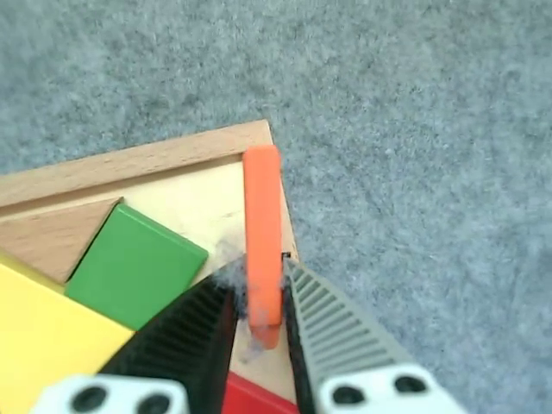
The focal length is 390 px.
Need the camera-distance difference: the spot at pixel (341, 197) minus the square wooden tray near (128, 159). I need it in cm. Answer: 2.2
depth of the spot at pixel (364, 262)
I need it in cm. Answer: 15.6
How far away from the viewer does the spot at pixel (49, 121) sit (cm)? Answer: 13.5
Which one is farther, camera-wise: the spot at pixel (412, 257) or the spot at pixel (32, 241)? Answer: spot at pixel (412, 257)
